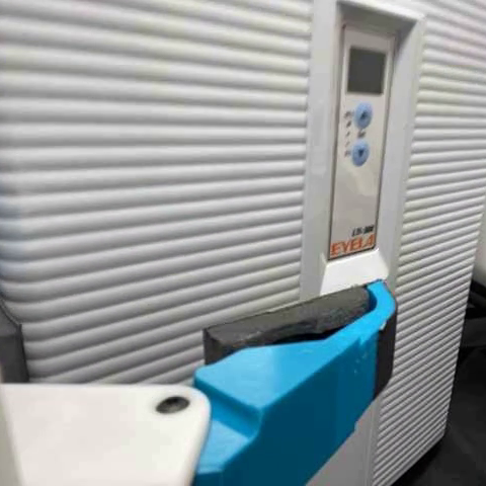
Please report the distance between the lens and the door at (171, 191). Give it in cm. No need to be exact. 18
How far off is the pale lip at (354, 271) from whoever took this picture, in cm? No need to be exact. 26
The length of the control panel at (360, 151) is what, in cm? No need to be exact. 11
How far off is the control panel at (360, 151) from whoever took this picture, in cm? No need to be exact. 24
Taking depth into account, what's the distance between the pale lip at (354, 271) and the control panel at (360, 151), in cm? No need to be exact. 7
